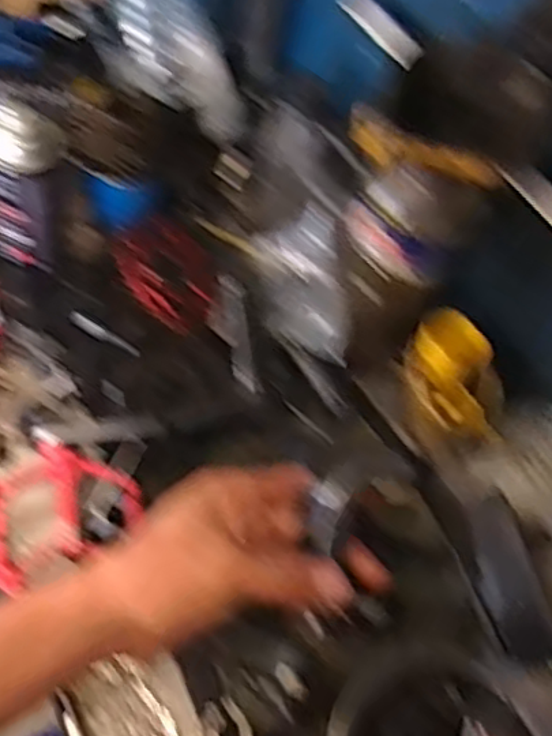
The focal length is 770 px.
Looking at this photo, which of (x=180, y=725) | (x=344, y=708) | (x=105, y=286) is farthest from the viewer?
(x=105, y=286)

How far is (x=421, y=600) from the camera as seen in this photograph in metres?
0.643

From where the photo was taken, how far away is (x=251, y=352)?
2.306 ft

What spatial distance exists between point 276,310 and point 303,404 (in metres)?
0.089

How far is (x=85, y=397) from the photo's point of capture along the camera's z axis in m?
0.642

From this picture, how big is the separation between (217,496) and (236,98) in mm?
503

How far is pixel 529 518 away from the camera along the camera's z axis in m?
0.630

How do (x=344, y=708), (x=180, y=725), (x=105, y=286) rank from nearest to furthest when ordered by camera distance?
(x=180, y=725) < (x=344, y=708) < (x=105, y=286)

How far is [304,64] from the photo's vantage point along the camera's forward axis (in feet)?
2.254

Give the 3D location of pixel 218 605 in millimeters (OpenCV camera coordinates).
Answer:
(-30, 116, 385)

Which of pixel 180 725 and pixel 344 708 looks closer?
pixel 180 725

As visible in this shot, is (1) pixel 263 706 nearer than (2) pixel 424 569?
Yes

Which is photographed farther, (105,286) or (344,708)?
(105,286)

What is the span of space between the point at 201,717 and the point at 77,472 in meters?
0.200

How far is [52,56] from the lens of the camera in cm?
76.4

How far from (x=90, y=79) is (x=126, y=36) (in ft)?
0.247

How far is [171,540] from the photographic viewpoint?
1.283 ft

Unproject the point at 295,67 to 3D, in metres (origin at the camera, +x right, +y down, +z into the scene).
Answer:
(0.015, -0.277, 0.703)

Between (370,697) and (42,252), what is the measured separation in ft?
1.557

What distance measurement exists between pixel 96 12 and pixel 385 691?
68.8 centimetres

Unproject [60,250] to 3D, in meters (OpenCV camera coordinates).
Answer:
(-0.209, -0.114, 0.720)

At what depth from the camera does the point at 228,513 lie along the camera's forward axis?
401mm

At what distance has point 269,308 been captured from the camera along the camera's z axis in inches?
27.06
